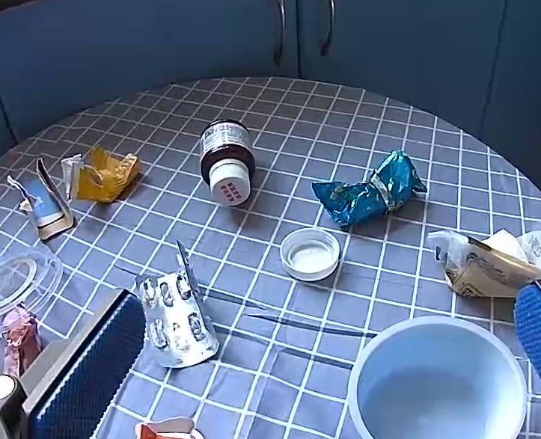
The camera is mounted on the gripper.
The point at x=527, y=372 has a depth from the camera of 0.24m.
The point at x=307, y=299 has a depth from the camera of 0.30m.
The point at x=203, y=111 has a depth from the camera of 0.47m.
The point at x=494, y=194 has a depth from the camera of 0.35m.
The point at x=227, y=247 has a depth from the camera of 0.34m.
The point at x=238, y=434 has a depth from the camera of 0.24m.
